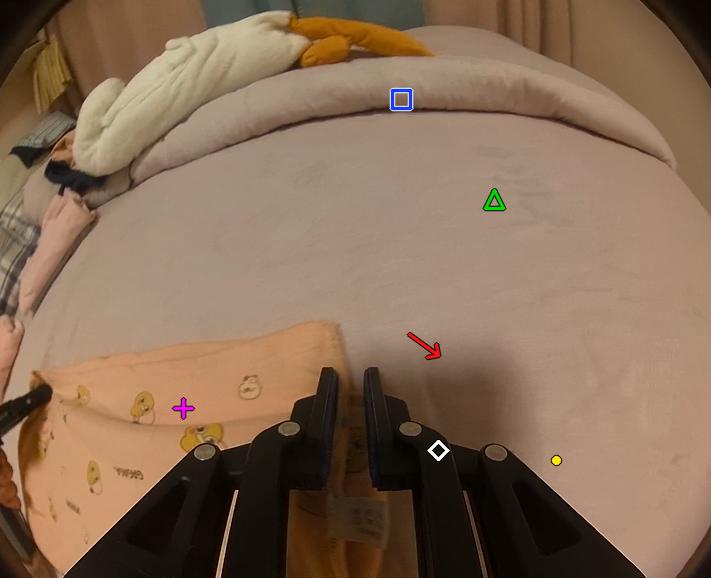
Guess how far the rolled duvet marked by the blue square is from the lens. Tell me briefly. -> Approximately 32.0 centimetres.
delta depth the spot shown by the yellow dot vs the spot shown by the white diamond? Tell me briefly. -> The spot shown by the yellow dot is 2.7 centimetres farther back.
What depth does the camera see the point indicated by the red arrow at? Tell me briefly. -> Around 14.1 centimetres.
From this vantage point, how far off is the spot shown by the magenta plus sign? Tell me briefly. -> 13.5 centimetres or so.
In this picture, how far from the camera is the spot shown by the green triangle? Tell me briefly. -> Approximately 20.8 centimetres.
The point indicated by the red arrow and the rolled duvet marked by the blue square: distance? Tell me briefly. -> Roughly 34.9 centimetres.
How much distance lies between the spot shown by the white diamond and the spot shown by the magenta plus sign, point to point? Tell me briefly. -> approx 14.8 centimetres
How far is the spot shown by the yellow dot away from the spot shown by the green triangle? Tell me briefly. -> Straight line: 19.9 centimetres.
